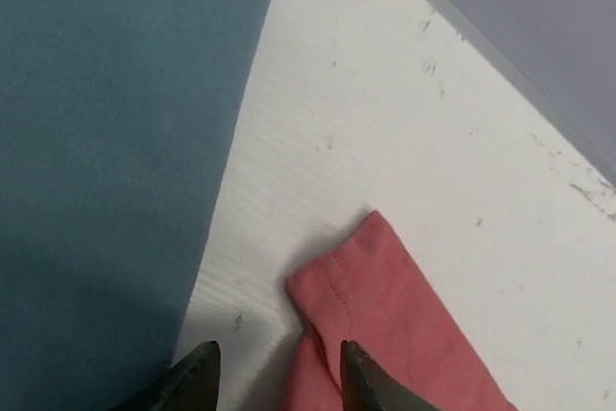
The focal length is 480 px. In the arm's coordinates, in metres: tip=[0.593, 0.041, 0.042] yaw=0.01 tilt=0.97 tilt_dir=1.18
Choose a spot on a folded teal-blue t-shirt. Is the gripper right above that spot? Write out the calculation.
Folded teal-blue t-shirt: at (55, 156)
Going straight down, the gripper lands at: (250, 340)
Gap right in the picture ≈ -0.064 m
Gap up in the picture ≈ 0.050 m
Picture right, in the arm's axes = (cos(yaw), sin(yaw)) = (cos(0.01), sin(0.01)) = (1.000, 0.010)
Picture up, in the arm's axes = (-sin(yaw), cos(yaw)) = (-0.010, 1.000)
Move = gap right × picture right + gap up × picture up = -0.064 × (1.000, 0.010) + 0.050 × (-0.010, 1.000) = (-0.065, 0.049) m
New position = tip + move = (0.593, 0.041) + (-0.065, 0.049) = (0.528, 0.090) m
Distance to move = √((-0.065)² + 0.049²) = 0.081 m
Lined up (within 0.02 m)? 0.081 ≥ 0.02, so no
